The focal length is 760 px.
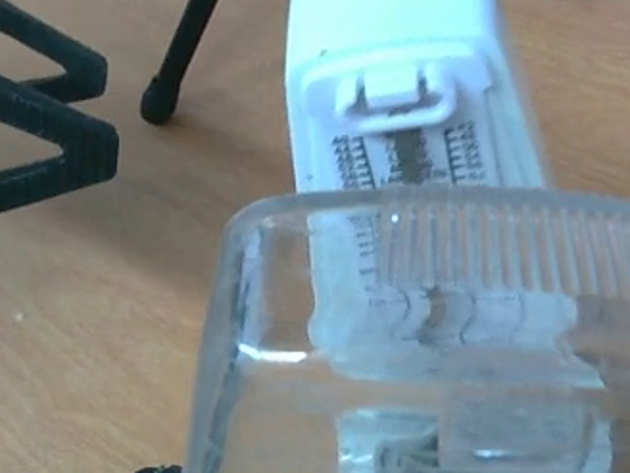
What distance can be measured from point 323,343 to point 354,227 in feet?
0.036

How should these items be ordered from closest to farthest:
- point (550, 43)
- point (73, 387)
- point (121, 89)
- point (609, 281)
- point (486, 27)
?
point (609, 281), point (486, 27), point (73, 387), point (550, 43), point (121, 89)

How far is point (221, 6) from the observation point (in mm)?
483

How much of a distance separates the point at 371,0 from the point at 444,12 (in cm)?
1.4

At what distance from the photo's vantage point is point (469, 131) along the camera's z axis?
5.33 inches

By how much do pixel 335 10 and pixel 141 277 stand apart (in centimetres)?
26.0

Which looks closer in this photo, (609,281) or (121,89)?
(609,281)

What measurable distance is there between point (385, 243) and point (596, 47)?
362 millimetres

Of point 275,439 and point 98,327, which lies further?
point 98,327

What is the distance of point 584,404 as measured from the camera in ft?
0.204

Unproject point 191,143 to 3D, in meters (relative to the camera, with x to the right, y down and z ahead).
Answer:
(-0.065, -0.050, 0.418)

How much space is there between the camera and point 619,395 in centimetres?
6.2

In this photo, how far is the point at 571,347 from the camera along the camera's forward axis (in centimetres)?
6.2

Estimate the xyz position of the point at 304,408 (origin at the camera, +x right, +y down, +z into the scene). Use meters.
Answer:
(-0.001, 0.015, 0.067)

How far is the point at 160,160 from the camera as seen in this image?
1.366 feet

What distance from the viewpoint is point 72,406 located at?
1.119 feet

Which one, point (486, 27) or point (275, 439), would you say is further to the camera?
point (486, 27)

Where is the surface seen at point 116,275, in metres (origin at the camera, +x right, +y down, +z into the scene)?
(-0.094, 0.019, 0.378)

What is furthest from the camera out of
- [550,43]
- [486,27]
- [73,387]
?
[550,43]

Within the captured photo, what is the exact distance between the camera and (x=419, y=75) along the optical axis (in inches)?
5.02

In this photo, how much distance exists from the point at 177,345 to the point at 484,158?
0.234 meters

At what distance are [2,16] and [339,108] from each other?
211 millimetres

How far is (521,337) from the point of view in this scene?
0.063 m
